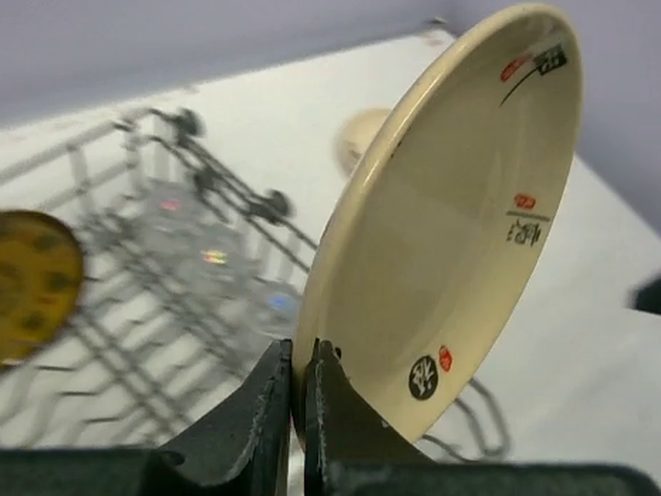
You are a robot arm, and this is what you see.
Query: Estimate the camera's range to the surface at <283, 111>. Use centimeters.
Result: 70.2 cm.
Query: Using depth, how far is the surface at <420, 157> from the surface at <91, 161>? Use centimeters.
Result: 51.4 cm.
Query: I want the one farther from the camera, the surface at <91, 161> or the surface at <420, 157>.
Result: The surface at <91, 161>.
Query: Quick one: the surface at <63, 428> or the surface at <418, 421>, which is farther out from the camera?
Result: The surface at <63, 428>.
